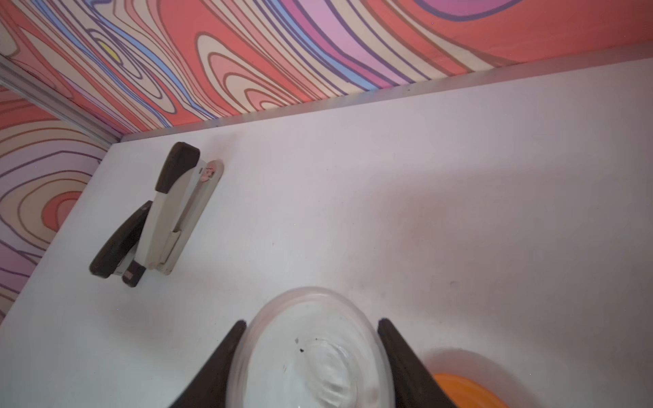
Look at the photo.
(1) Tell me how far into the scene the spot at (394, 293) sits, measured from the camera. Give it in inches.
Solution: 6.9 inches.
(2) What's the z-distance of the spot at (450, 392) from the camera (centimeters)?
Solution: 13.8 centimeters.
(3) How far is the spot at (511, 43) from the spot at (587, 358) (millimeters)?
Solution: 249 millimeters.
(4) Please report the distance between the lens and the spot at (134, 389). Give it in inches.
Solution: 9.3 inches.
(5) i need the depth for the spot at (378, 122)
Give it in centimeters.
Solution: 25.2 centimeters.
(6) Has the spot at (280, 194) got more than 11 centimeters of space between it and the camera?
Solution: Yes.
